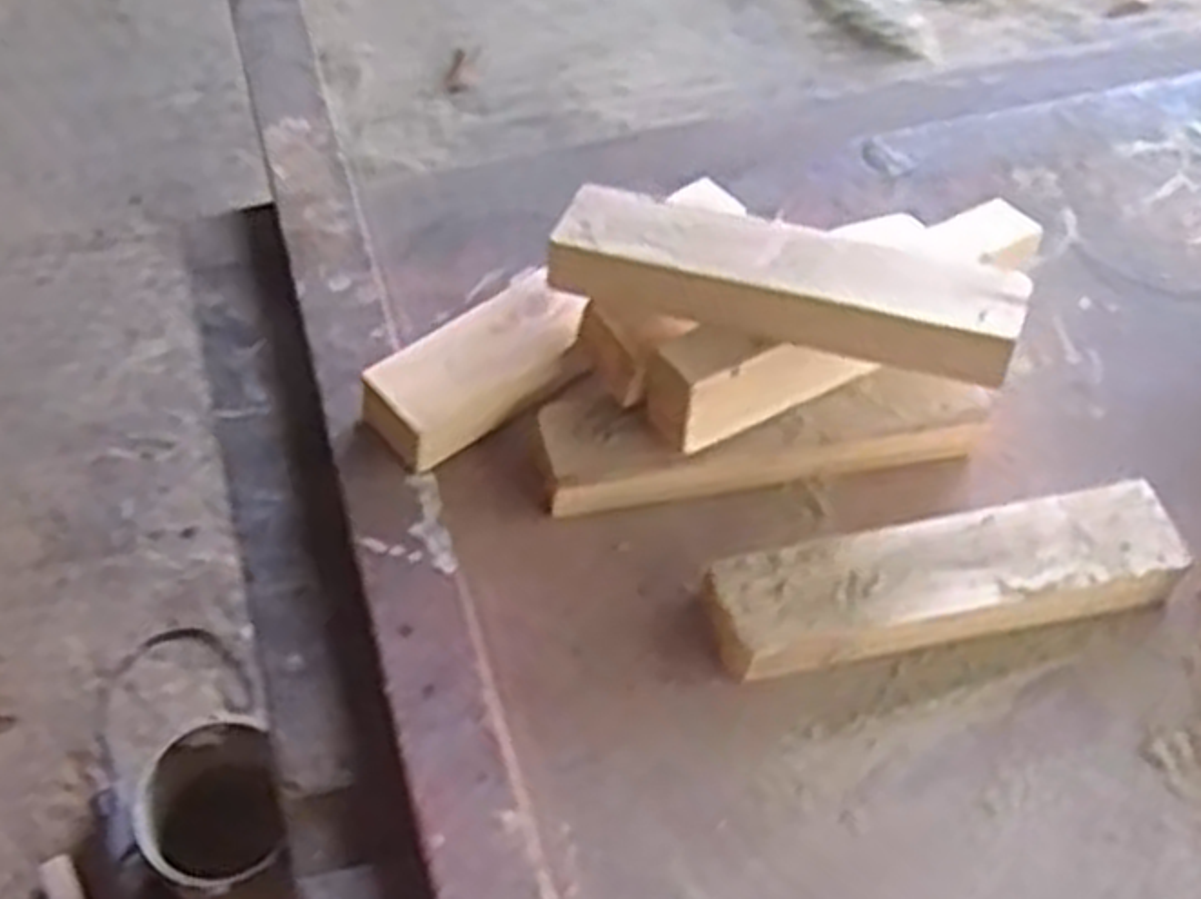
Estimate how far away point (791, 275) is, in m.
0.738
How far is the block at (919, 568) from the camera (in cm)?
75.8
